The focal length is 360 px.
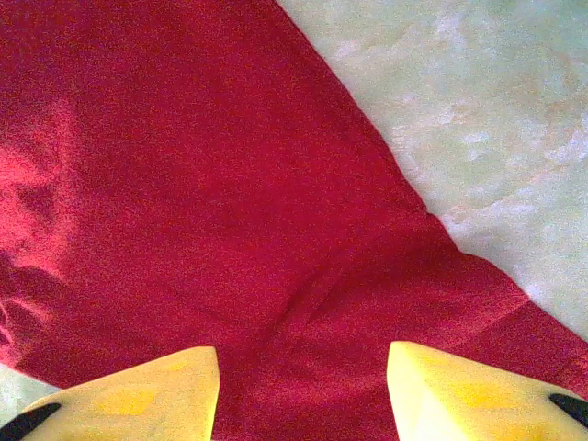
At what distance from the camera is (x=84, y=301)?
21.6 centimetres

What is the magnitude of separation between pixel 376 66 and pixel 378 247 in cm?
9.0

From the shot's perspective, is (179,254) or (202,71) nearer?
(202,71)

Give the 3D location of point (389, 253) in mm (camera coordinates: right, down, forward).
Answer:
(49, 17, 189)

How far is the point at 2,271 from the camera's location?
0.218m

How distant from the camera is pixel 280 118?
0.181 m

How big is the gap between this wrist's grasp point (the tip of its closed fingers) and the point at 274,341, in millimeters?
117

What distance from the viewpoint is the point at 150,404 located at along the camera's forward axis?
64mm

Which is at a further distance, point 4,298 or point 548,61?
point 4,298

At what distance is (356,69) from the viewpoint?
17.3 cm

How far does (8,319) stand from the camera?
0.736 feet

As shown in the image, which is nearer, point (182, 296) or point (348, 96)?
point (348, 96)

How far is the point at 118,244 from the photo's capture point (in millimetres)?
207

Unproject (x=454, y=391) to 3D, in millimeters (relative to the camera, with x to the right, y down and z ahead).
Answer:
(30, 33, 68)

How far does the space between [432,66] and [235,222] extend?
126mm

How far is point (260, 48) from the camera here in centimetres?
17.3

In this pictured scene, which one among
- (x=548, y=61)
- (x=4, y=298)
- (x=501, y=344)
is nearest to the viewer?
(x=548, y=61)

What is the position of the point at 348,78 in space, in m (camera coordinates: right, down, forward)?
(0.025, -0.070, 0.174)

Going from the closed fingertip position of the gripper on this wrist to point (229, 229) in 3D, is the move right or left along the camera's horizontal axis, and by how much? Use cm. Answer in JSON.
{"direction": "left", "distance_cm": 3.9}

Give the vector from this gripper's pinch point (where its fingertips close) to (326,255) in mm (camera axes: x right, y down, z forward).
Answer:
(14, -18, 101)

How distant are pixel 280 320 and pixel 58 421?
149 mm

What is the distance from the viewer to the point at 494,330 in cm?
19.1

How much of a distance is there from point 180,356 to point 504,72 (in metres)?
0.180

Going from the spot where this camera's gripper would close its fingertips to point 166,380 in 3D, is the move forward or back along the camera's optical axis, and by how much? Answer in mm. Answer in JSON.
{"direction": "back", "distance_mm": 21}

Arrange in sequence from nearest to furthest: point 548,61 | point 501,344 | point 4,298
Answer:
point 548,61 → point 501,344 → point 4,298

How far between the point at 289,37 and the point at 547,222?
157 mm

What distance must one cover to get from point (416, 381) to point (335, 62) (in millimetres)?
149
